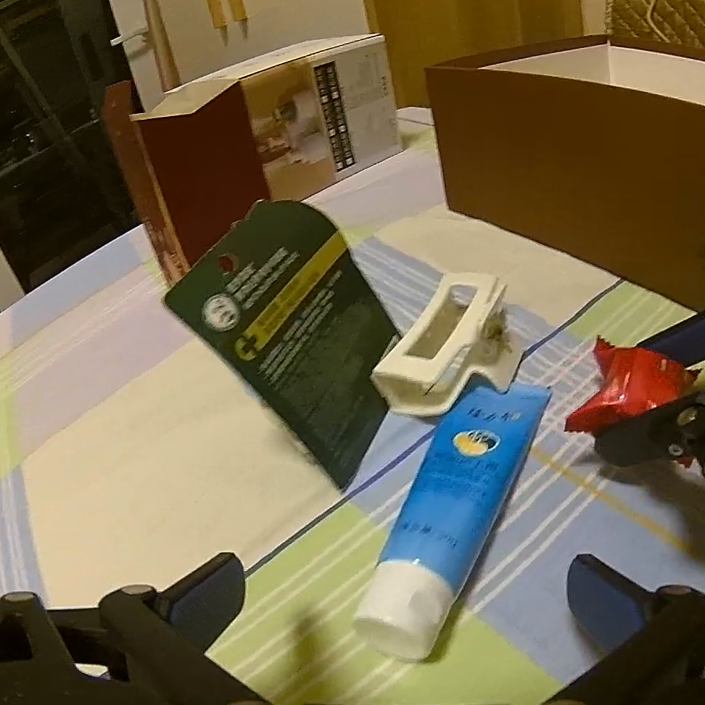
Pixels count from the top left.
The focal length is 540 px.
How wide do my fingers need to spread to hold the blue tube?
A. 3 cm
B. 2 cm

A.

Roughly how far is the dark green card at (279, 295) from the red packet at (642, 381) in the actual scene?
A. 6 cm
B. 3 cm
C. 9 cm
D. 14 cm

D.

Would you say the red packet or the cream plastic clip is farther from the camera?
A. the cream plastic clip
B. the red packet

A.

